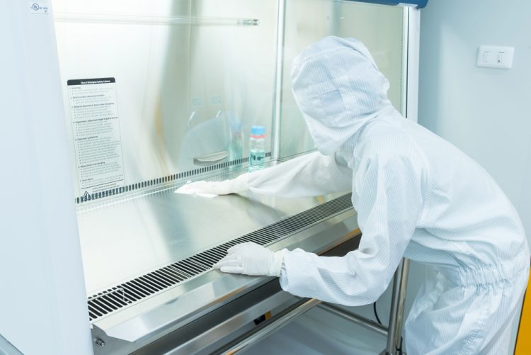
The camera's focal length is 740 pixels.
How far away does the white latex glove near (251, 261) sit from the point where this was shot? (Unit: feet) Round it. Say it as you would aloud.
Six feet.
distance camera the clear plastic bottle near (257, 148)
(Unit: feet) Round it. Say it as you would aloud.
Eight feet.
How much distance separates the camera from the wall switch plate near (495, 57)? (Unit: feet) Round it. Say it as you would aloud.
Eight feet.
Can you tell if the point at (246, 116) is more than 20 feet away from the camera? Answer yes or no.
No.
